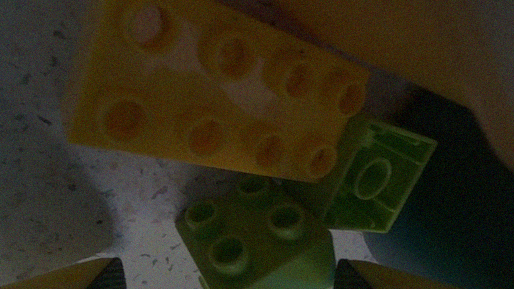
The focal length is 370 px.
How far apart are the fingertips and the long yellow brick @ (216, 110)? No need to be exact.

2 inches.

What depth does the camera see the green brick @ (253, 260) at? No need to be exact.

3 inches.

